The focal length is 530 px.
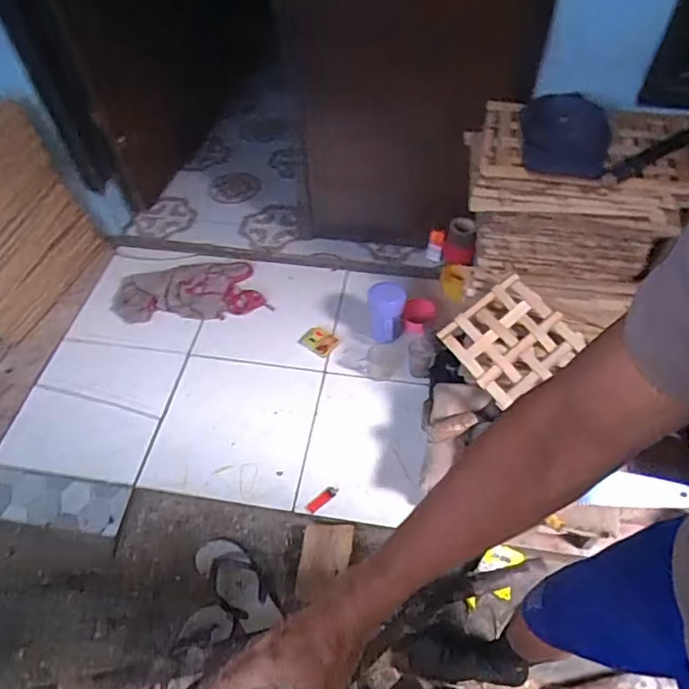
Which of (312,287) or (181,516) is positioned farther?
(312,287)

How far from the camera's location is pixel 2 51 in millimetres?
1193

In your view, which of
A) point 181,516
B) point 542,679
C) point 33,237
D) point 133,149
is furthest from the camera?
point 133,149

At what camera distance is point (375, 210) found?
173.4 centimetres

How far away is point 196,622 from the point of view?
1141 mm

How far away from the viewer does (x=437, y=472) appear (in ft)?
3.701

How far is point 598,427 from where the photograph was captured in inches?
13.60

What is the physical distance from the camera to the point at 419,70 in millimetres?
1229

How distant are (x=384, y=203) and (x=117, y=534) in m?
1.206

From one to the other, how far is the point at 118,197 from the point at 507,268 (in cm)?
114.0

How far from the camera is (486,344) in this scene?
3.795ft

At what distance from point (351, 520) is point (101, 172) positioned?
46.11 inches

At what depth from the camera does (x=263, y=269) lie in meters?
1.618

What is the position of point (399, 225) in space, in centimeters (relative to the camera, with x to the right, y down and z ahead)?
(18.8, -41.0, 182.9)

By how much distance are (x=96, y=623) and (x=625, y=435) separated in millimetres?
1211

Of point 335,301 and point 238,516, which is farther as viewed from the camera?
point 335,301

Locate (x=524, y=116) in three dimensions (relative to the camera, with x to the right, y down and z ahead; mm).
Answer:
(369, -466, 1091)

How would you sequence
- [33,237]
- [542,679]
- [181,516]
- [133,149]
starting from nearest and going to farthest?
[542,679] < [181,516] < [33,237] < [133,149]

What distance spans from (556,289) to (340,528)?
727 millimetres

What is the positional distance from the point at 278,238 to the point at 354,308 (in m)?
0.353

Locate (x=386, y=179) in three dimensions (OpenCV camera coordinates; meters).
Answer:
(0.128, -0.504, 1.628)

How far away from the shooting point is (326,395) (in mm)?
1395

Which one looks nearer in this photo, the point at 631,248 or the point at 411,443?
the point at 631,248
